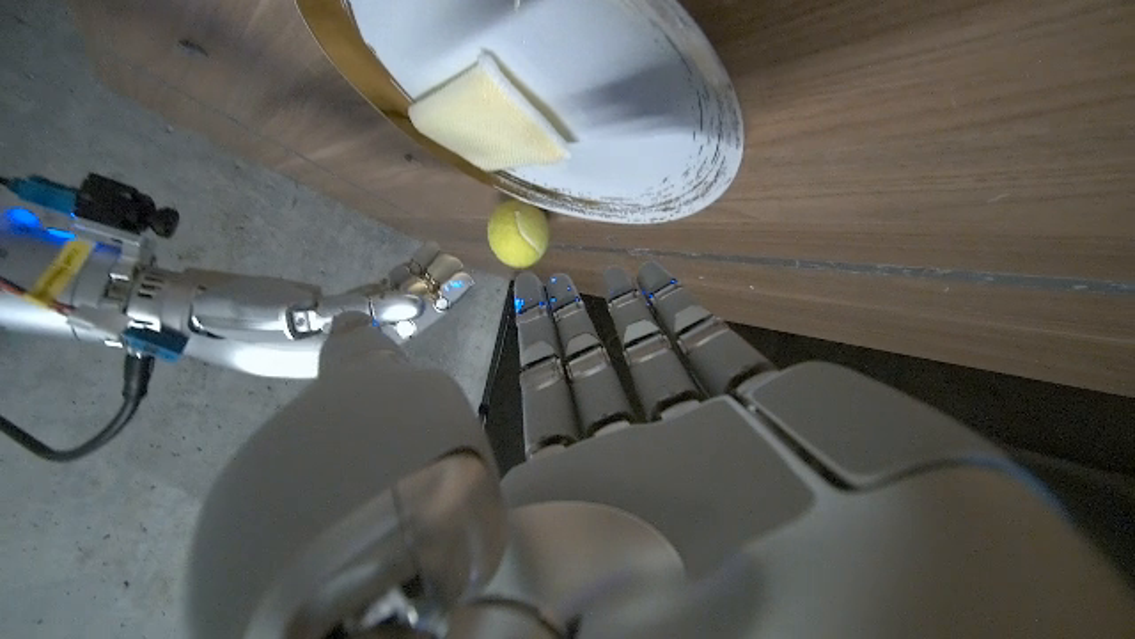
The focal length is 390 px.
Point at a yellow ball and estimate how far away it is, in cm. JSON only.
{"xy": [518, 220], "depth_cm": 42.6}
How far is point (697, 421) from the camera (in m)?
0.068
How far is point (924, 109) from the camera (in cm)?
17.2
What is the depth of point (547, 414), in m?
0.095
